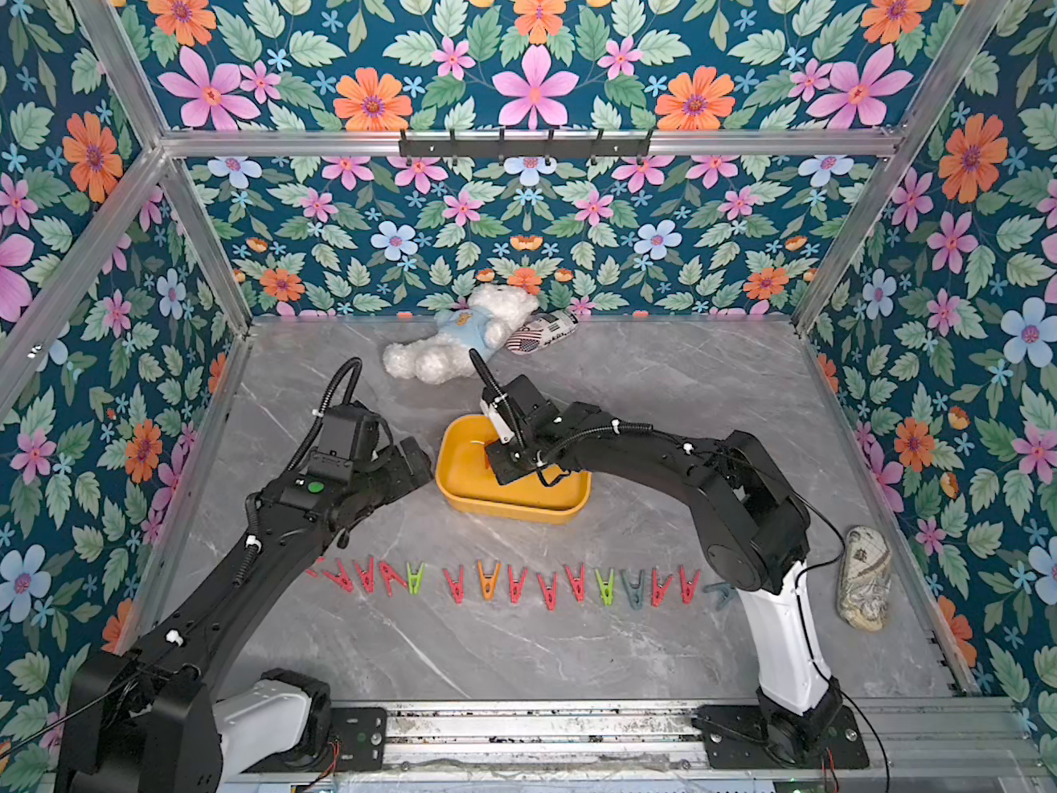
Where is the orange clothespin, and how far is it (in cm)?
(487, 581), 87.4 cm
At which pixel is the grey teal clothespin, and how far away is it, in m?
(634, 593), 0.861 m
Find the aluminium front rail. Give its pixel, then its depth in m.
(952, 738), 0.763 m
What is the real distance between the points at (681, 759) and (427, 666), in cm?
34.6
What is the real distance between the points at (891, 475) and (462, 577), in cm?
75.3
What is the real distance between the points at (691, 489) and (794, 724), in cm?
33.4
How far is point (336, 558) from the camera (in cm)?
91.1
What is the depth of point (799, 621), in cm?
59.3
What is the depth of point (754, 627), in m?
0.618
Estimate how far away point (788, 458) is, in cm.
101.9
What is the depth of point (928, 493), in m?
0.930
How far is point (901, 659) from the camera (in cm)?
82.2
